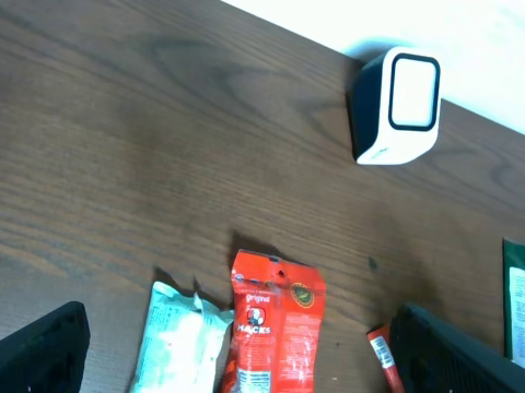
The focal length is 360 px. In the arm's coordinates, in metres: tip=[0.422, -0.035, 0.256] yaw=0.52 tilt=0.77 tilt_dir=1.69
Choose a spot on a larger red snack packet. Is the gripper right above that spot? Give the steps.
Larger red snack packet: at (279, 285)
Where the gripper would land: (136, 294)
Gap right in the image: about 0.134 m
Gap up in the image: about 0.009 m
Image right, in the arm's axes = (cos(yaw), sin(yaw)) = (cos(0.52), sin(0.52)) = (0.868, 0.497)
Image up, in the arm's axes = (-sin(yaw), cos(yaw)) = (-0.497, 0.868)
Move = gap right * image right + gap up * image up = 0.134 * (0.868, 0.497) + 0.009 * (-0.497, 0.868) = (0.112, 0.074) m
New position = tip + move = (0.422, -0.035) + (0.112, 0.074) = (0.534, 0.039) m
Distance to move = sqrt(0.112^2 + 0.074^2) = 0.134 m
Lined up (within 0.02 m)? 0.134 >= 0.02, so no
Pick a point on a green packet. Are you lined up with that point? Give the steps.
Green packet: at (186, 321)
Where the gripper would land: (136, 294)
Gap right in the image: about 0.042 m
Gap up in the image: about -0.023 m
Image right, in the arm's axes = (cos(yaw), sin(yaw)) = (cos(0.52), sin(0.52)) = (0.868, 0.497)
Image up, in the arm's axes = (-sin(yaw), cos(yaw)) = (-0.497, 0.868)
Move = gap right * image right + gap up * image up = 0.042 * (0.868, 0.497) + (-0.023) * (-0.497, 0.868) = (0.048, 0.001) m
New position = tip + move = (0.422, -0.035) + (0.048, 0.001) = (0.470, -0.034) m
Distance to move = sqrt(0.048^2 + 0.001^2) = 0.048 m
Lined up (within 0.02 m)? 0.048 >= 0.02, so no
